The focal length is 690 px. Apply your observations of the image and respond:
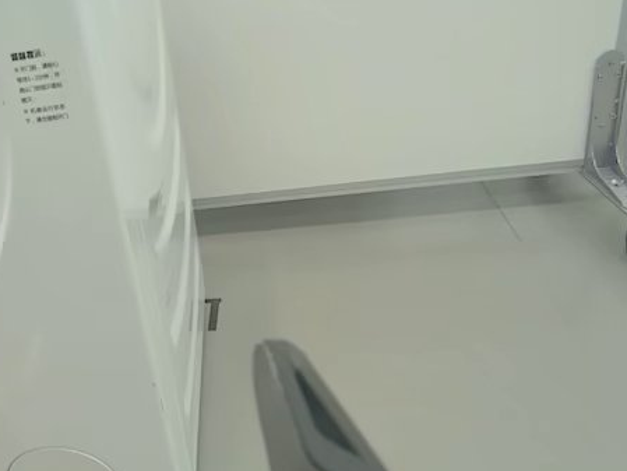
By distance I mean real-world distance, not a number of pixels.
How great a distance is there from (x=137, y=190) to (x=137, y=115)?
0.076 m

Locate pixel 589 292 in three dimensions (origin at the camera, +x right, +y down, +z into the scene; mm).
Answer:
(326, 76, 977)

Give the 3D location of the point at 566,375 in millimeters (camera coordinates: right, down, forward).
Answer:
(262, 153, 832)

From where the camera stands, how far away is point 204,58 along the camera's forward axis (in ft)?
3.280

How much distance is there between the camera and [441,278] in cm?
102.5

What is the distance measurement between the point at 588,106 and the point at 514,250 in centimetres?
20.9

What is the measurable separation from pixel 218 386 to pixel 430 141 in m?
0.492

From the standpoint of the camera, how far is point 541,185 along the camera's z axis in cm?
126.9

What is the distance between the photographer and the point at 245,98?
103.5 centimetres

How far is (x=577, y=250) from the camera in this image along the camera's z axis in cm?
107.5

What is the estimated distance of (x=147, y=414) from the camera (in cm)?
52.7

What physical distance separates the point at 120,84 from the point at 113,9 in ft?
0.165

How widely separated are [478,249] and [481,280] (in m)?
0.087

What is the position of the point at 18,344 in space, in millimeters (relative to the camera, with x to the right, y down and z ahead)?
(-220, 78, 483)

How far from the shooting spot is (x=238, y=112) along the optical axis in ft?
3.428

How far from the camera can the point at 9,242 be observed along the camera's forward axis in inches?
17.58

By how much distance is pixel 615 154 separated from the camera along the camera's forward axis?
3.726ft

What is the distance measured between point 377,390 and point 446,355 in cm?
10.1
